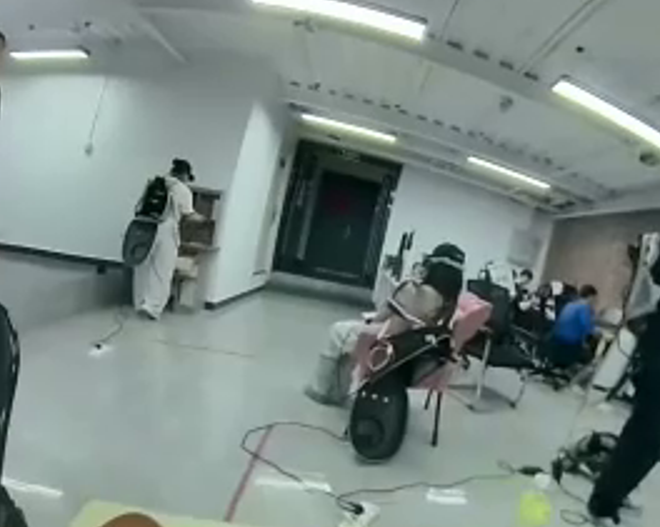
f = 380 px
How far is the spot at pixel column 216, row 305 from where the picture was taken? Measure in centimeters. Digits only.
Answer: 467.5
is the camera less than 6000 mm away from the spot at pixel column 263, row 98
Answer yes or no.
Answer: yes
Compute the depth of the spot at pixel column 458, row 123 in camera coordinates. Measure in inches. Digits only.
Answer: 190.7
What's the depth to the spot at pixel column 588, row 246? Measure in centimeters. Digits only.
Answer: 488.6
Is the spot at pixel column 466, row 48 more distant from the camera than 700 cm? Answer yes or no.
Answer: no
